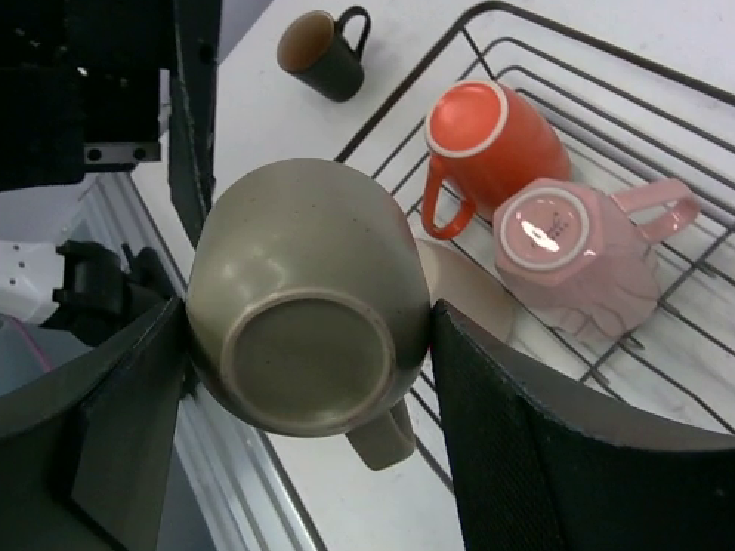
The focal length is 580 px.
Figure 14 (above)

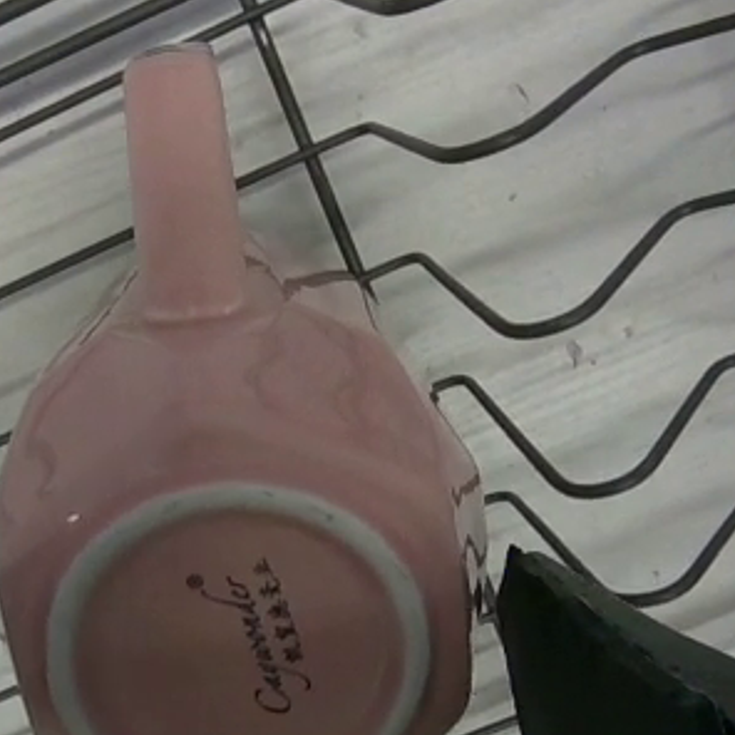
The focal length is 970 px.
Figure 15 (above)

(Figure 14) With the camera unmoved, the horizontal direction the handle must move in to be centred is left.
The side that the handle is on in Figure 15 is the left.
